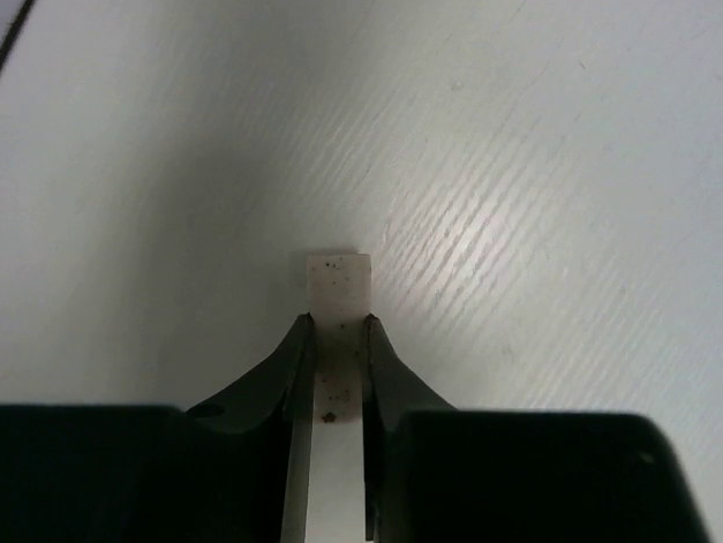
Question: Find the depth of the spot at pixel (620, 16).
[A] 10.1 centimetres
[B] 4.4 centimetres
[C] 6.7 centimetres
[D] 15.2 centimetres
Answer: [D] 15.2 centimetres

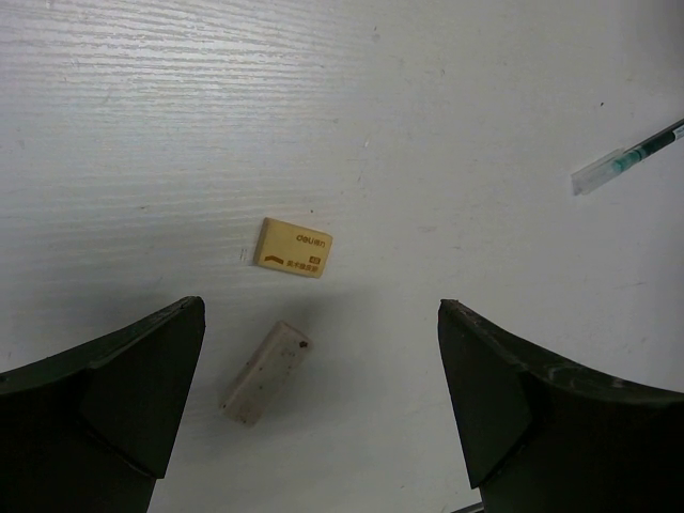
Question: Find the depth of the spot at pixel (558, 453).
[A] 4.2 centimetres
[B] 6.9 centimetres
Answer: [B] 6.9 centimetres

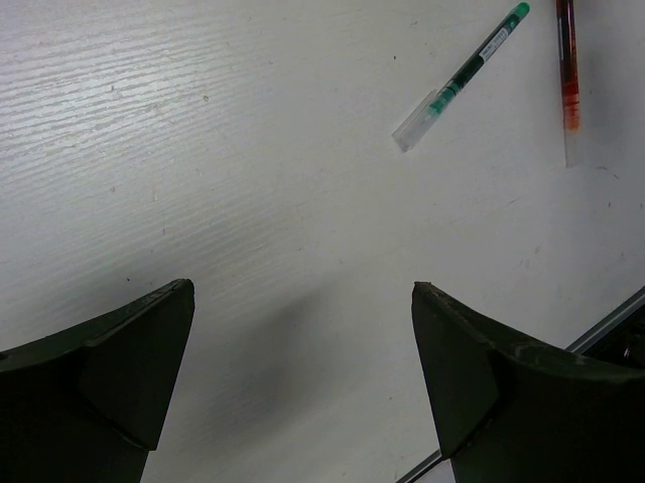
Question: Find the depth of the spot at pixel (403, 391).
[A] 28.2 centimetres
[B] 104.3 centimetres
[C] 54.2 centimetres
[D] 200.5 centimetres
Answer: [A] 28.2 centimetres

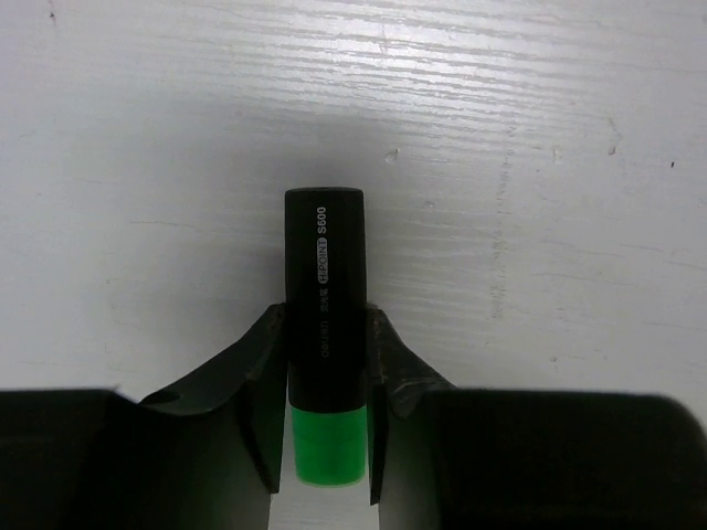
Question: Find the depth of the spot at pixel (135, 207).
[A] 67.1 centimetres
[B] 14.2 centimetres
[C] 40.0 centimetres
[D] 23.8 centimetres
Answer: [B] 14.2 centimetres

